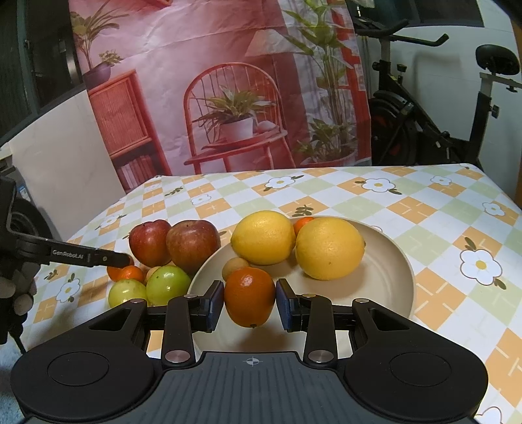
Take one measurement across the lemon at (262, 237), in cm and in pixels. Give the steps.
Physical span ≈ 5.3 cm
Edges: (262, 210), (262, 265)
Span in the image = 265 - 210 = 55 px
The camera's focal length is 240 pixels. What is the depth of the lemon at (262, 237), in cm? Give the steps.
Distance = focal length * physical span / span in the image = 240 * 5.3 / 55 = 23.1 cm
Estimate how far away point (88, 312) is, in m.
0.26
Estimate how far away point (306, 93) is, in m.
0.96
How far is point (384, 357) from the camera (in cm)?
5.1
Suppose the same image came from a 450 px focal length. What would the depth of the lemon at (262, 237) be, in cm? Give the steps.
Distance = focal length * physical span / span in the image = 450 * 5.3 / 55 = 43.4 cm
